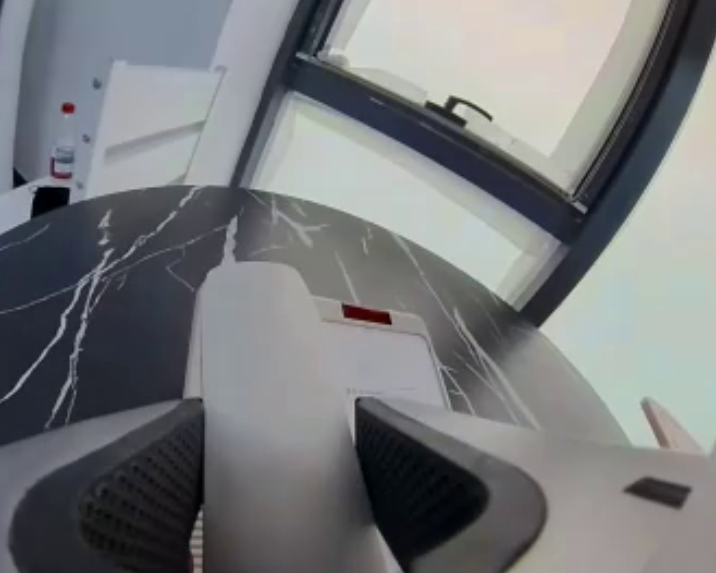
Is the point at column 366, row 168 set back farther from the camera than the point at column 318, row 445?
yep
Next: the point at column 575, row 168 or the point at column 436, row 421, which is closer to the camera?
The point at column 436, row 421, by the look of it.
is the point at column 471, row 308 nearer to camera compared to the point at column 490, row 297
yep
